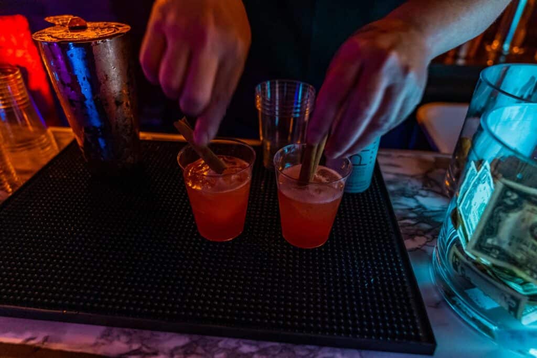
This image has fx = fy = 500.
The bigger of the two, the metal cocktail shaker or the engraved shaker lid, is the metal cocktail shaker.
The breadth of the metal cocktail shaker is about 7.7 centimetres.
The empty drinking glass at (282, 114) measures 6.1 centimetres across.
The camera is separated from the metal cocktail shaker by 50.4 centimetres.
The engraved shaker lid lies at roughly 50.0 centimetres from the camera.
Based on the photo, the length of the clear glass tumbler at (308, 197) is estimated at 9.5 centimetres.
